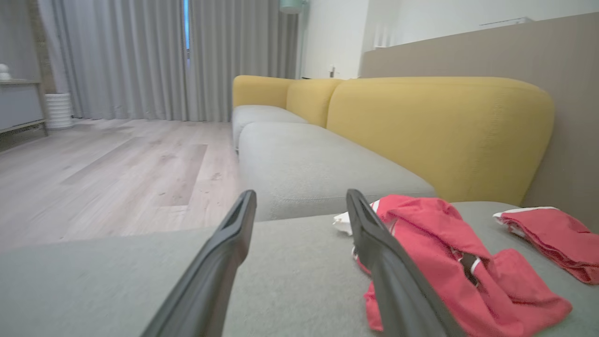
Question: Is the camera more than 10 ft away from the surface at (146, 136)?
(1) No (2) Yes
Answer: 1

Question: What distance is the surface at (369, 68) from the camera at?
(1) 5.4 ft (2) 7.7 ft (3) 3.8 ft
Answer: 1

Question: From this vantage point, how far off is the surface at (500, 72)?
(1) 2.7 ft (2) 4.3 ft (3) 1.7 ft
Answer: 1

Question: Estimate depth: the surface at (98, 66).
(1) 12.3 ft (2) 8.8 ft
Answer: 2

